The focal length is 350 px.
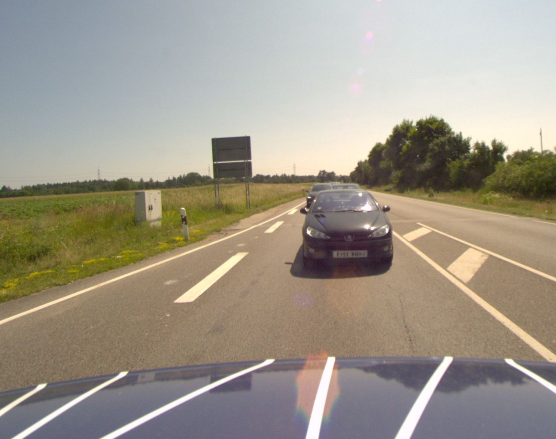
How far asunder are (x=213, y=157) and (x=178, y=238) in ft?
32.2

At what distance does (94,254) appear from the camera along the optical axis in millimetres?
9822

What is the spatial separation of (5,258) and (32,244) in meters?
0.59

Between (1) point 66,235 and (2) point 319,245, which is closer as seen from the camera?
(2) point 319,245

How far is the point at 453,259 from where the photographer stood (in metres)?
6.73

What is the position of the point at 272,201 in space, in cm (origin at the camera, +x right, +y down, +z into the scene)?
(-21, -171, 3143)

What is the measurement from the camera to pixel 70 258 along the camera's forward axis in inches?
379

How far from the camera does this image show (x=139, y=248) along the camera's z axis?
10571 millimetres

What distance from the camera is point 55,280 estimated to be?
744cm

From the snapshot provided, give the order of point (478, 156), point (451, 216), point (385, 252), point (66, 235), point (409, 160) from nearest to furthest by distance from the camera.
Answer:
point (385, 252)
point (66, 235)
point (451, 216)
point (478, 156)
point (409, 160)

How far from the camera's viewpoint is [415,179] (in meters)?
49.0

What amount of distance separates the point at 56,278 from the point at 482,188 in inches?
1017

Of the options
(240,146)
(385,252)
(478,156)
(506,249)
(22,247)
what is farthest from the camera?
(478,156)

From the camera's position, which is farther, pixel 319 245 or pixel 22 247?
pixel 22 247

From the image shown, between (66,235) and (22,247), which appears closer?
(22,247)

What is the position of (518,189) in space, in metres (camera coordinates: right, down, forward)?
(15.91, -1.89, 20.56)

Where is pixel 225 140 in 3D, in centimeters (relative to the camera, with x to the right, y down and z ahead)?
(-292, -469, 2070)

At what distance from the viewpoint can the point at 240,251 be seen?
917 centimetres

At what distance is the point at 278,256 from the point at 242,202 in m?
14.9

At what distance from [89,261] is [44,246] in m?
1.54

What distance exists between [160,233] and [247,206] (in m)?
11.1

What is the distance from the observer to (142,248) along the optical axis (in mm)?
10575

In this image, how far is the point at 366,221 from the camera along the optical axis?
6.26 metres
